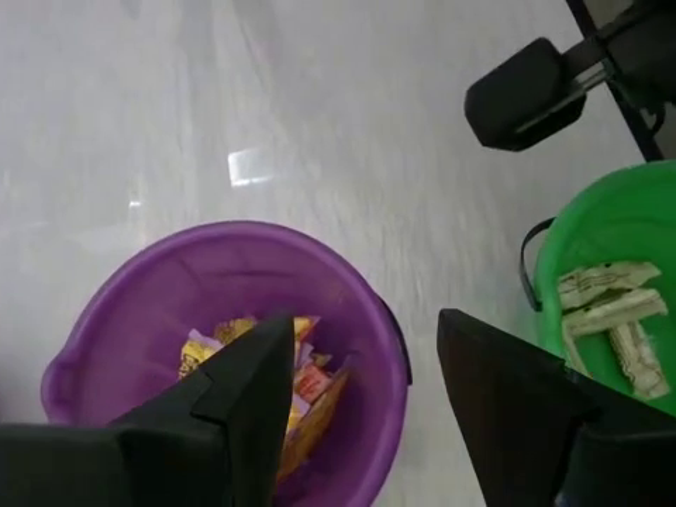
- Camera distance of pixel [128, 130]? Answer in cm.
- I'd estimate 41.9 centimeters.
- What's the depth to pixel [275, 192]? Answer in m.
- It's 0.394 meters away.
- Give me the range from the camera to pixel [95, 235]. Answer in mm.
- Roughly 383 millimeters from the viewpoint.
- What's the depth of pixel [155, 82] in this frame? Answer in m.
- It's roughly 0.437 meters from the lens.
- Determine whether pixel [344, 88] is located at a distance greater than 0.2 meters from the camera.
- yes
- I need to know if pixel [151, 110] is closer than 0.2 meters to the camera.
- no
